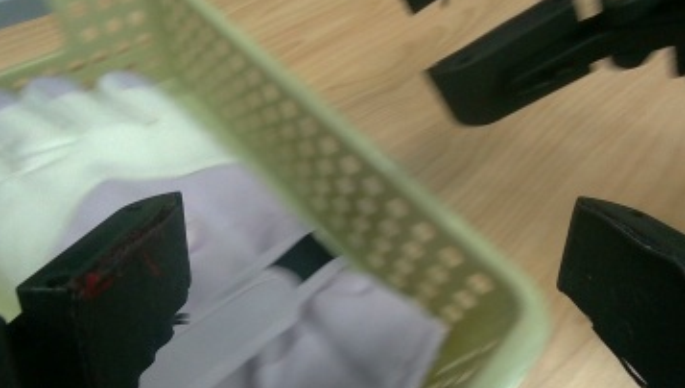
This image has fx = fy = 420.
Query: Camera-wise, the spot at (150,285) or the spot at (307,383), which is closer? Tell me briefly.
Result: Should be the spot at (150,285).
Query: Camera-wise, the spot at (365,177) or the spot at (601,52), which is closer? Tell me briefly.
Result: Should be the spot at (601,52).
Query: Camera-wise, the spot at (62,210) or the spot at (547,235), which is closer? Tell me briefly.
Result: Should be the spot at (62,210).
